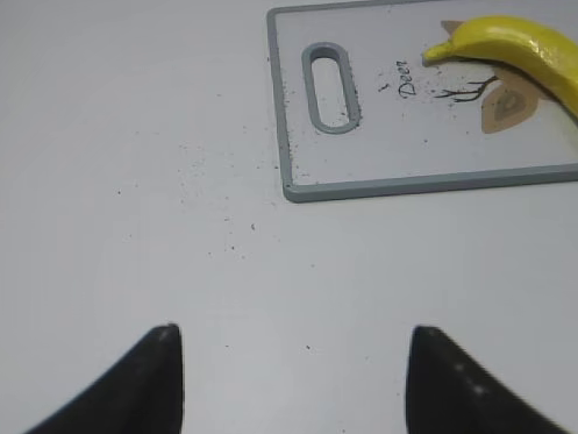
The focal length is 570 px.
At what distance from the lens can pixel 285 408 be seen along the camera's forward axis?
0.328m

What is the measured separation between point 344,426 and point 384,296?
0.283ft

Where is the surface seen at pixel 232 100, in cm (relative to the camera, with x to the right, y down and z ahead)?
(-4.8, -9.7, 47.6)

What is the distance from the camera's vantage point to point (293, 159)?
1.407ft

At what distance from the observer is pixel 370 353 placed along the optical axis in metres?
0.346

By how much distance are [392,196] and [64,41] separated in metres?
0.335

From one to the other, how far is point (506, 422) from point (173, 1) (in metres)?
0.551

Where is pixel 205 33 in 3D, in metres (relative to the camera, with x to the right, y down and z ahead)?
(-0.077, -0.170, 0.528)

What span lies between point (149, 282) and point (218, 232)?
5.8 cm

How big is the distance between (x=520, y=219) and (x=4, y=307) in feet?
1.151

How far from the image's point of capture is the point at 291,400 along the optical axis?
0.330 meters

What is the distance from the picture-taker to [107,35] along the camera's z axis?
1.736 ft

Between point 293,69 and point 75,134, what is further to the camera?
point 293,69

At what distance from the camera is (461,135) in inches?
17.25

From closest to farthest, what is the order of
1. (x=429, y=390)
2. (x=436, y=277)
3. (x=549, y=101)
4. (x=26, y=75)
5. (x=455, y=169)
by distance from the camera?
(x=429, y=390), (x=436, y=277), (x=455, y=169), (x=549, y=101), (x=26, y=75)

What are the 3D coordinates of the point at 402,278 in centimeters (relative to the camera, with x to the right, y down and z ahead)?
(7.5, 4.0, 37.5)

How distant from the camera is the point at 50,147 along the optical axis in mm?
449

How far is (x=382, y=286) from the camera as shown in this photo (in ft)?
1.219

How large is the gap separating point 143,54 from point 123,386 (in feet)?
1.533

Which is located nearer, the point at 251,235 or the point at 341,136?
the point at 251,235

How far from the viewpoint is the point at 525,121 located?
444mm

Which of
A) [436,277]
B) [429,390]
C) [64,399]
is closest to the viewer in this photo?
[429,390]

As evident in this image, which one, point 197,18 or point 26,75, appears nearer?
point 26,75
